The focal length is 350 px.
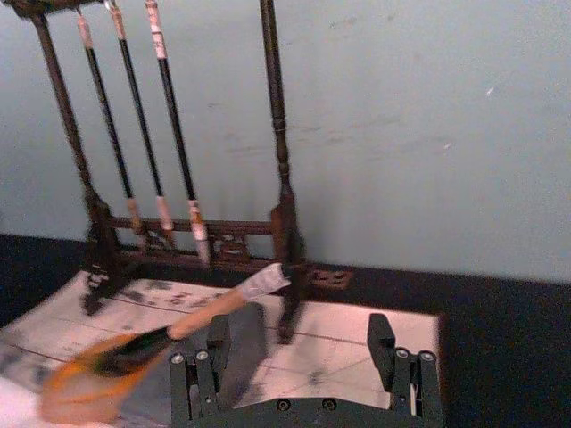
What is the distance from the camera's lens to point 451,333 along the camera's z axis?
329mm

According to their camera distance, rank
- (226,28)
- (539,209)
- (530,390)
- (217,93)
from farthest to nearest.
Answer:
(217,93), (226,28), (539,209), (530,390)

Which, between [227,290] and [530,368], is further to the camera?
[227,290]

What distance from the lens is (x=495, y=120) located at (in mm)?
347

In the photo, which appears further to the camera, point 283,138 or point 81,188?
point 81,188

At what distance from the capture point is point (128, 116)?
1.670 feet

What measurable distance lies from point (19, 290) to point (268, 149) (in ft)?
1.394

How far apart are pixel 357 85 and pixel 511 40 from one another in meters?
0.144

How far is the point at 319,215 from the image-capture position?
460mm

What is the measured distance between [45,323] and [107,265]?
0.100 metres

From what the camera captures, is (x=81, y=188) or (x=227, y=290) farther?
(x=81, y=188)

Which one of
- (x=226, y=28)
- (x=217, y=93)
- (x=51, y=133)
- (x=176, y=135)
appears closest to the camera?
(x=176, y=135)

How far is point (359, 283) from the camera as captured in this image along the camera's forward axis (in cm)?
42.2

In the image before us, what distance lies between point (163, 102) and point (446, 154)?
365 millimetres

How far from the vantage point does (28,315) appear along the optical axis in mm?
448

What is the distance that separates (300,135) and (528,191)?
0.254 metres

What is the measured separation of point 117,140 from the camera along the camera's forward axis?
14.41 inches

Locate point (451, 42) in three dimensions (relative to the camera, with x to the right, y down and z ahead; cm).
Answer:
(16.2, -16.5, 33.4)

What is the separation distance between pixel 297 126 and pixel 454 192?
194 mm

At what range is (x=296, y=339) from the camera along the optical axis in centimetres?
34.6

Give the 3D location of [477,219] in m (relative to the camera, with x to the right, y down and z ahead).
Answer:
(0.217, 0.006, 0.390)

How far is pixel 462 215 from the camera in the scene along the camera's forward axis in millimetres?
394

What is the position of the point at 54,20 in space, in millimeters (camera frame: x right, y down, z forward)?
(-322, -273, 491)
